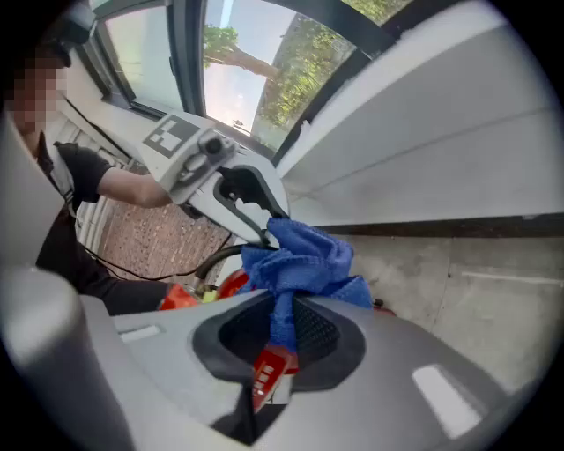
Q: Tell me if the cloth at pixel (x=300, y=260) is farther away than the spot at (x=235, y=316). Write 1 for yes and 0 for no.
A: 1
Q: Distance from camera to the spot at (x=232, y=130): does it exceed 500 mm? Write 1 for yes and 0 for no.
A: 1
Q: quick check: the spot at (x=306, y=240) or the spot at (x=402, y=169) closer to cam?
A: The spot at (x=306, y=240).
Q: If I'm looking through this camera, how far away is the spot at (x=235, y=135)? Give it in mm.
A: Approx. 825 mm.
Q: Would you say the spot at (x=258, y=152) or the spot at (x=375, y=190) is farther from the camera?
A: The spot at (x=258, y=152).
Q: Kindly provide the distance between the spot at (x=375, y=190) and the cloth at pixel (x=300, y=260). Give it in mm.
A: Approx. 254 mm.
